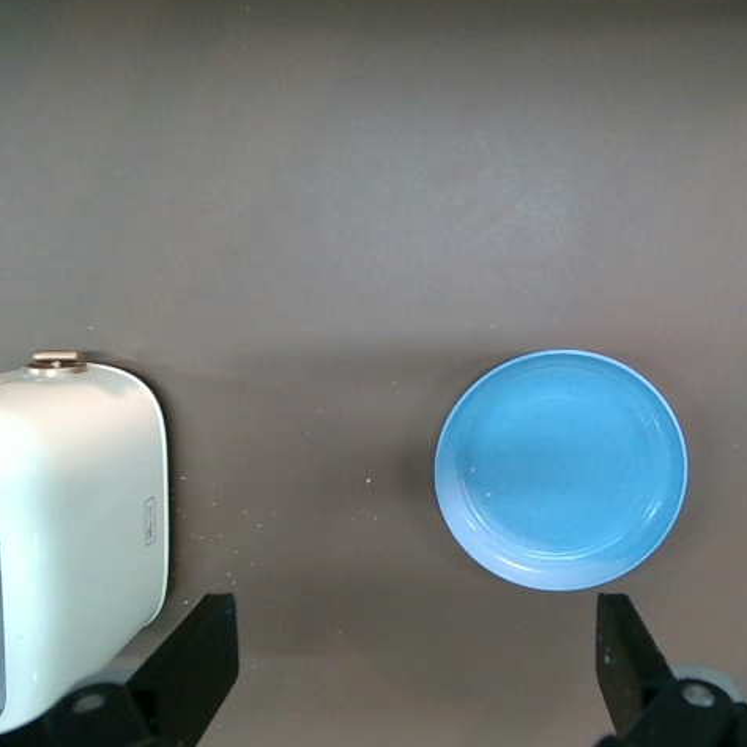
- Is the glossy blue plate @ (563, 454) on the left-hand side of the gripper?
- No.
- Based on the image, should the gripper go right or left to steer clear of the toaster?
- Right.
